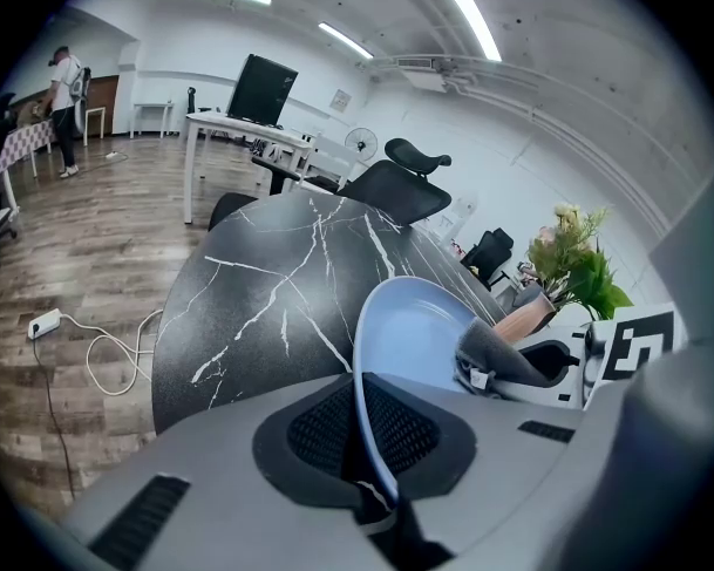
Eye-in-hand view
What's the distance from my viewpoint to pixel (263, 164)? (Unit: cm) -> ~63.9 centimeters
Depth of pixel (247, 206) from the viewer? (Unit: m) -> ~0.197 meters
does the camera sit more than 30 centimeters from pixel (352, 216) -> Yes
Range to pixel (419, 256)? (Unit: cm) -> ~39.0 centimeters
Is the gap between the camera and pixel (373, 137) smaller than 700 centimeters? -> Yes
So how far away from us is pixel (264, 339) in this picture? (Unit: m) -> ~0.106 meters
